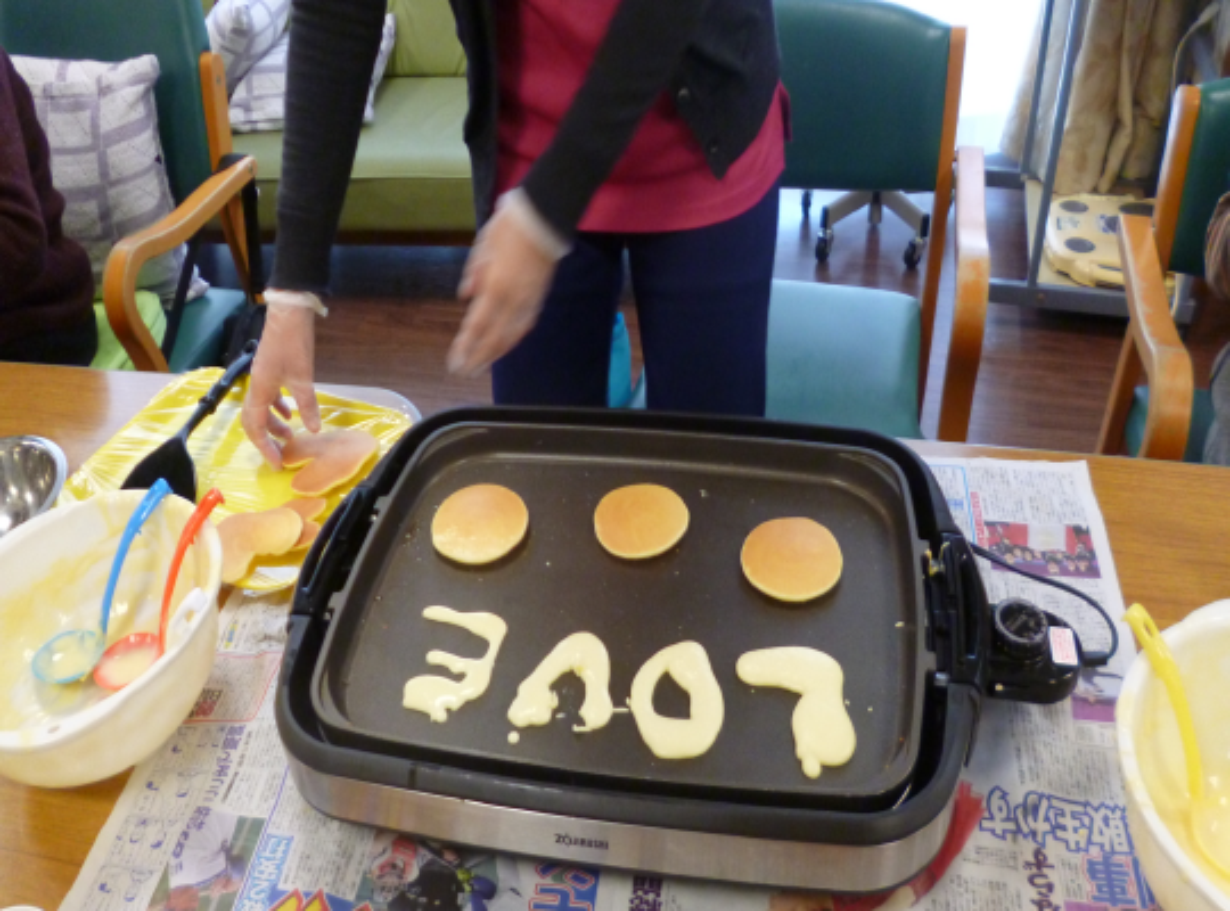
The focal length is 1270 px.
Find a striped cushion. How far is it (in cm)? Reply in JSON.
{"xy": [272, 87], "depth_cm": 258.9}
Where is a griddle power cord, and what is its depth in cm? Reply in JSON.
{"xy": [1064, 588], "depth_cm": 93.2}
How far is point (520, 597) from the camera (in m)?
0.904
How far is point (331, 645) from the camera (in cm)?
85.2
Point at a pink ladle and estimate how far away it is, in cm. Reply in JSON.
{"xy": [151, 643], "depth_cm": 90.4}
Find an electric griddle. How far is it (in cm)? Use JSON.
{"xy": [645, 613], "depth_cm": 88.7}
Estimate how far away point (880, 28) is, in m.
1.472
